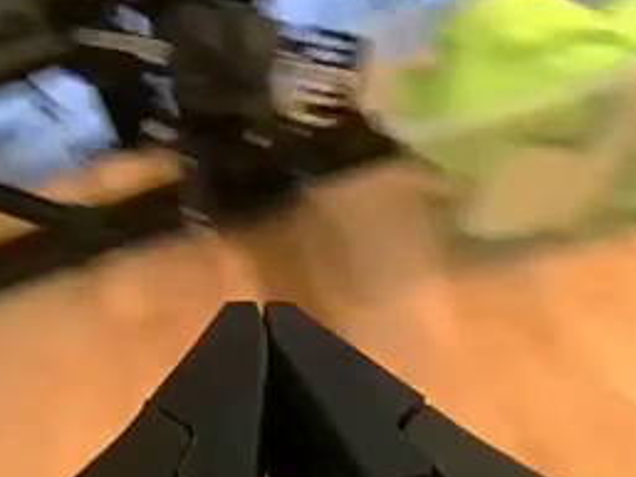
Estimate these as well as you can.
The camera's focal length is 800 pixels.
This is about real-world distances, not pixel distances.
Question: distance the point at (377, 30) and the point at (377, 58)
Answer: 1.4 in

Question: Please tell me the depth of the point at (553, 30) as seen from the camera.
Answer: 22.4 in

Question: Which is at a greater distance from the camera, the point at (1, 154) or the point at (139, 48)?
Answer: the point at (1, 154)

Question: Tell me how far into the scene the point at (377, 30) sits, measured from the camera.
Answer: 26.1 in

